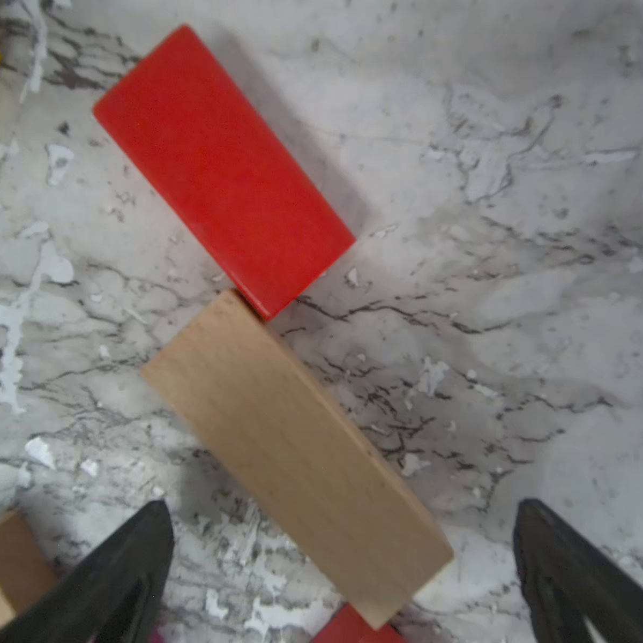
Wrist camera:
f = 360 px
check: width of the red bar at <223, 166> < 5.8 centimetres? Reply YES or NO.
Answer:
YES
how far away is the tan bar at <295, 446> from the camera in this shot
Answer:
about 8.9 centimetres
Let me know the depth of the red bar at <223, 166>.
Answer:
about 8.4 centimetres
